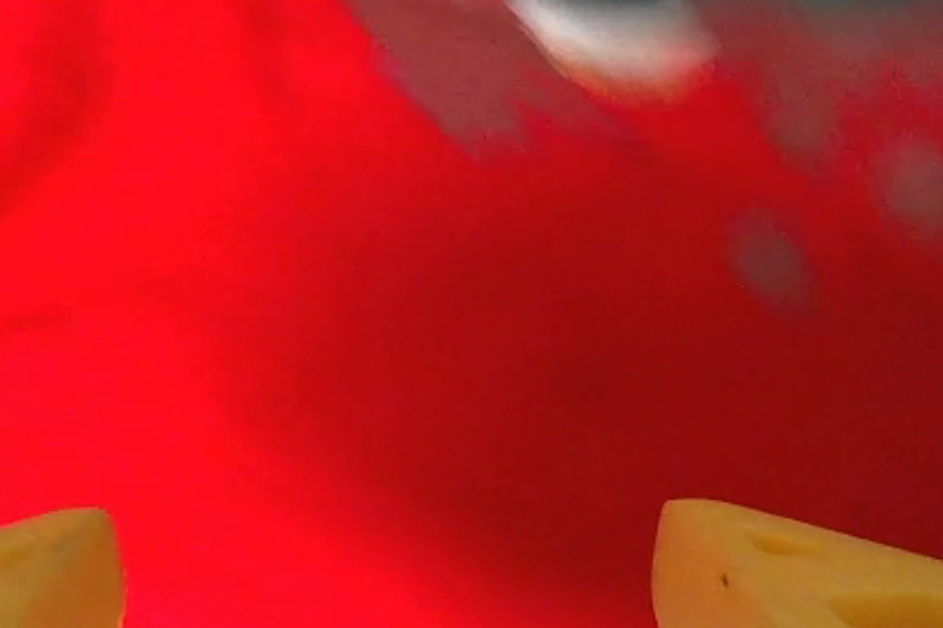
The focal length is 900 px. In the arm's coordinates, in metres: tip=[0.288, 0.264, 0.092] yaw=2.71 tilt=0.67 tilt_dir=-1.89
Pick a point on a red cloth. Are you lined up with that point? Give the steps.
Red cloth: pixel (99, 224)
Where the gripper would land, going straight down: (419, 490)
Gap right in the image: about -0.059 m
Gap up in the image: about 0.049 m
Image right, in the arm's axes = (cos(yaw), sin(yaw)) = (cos(2.71), sin(2.71)) = (-0.908, 0.418)
Image up, in the arm's axes = (-sin(yaw), cos(yaw)) = (-0.418, -0.908)
Move = gap right * image right + gap up * image up = -0.059 * (-0.908, 0.418) + 0.049 * (-0.418, -0.908) = (0.033, -0.069) m
Goal = tip + move = (0.288, 0.264) + (0.033, -0.069) = (0.321, 0.195) m
Distance to move = sqrt(0.033^2 + (-0.069)^2) = 0.076 m
Lined up (within 0.02 m)? 0.076 >= 0.02, so no
